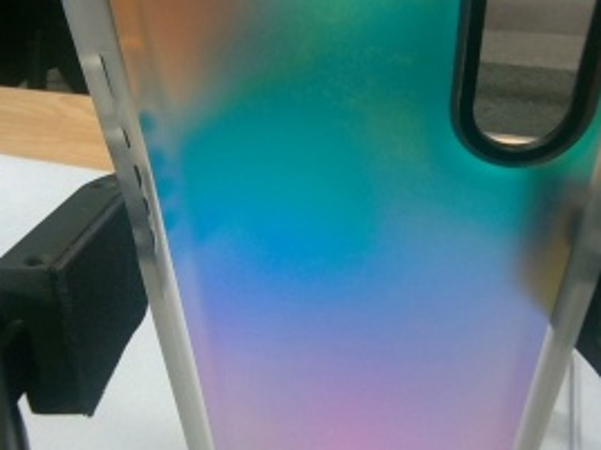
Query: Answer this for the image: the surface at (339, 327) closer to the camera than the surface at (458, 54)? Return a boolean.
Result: false
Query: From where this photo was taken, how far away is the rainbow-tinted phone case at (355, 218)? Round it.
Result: approx. 8 cm
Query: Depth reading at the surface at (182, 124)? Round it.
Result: approx. 7 cm
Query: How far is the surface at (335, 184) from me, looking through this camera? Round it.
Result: approx. 7 cm
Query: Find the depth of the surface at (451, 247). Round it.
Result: approx. 8 cm
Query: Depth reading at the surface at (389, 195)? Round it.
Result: approx. 7 cm
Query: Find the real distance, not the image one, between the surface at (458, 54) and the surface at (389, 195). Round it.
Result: approx. 2 cm
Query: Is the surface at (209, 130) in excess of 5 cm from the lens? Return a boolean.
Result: true
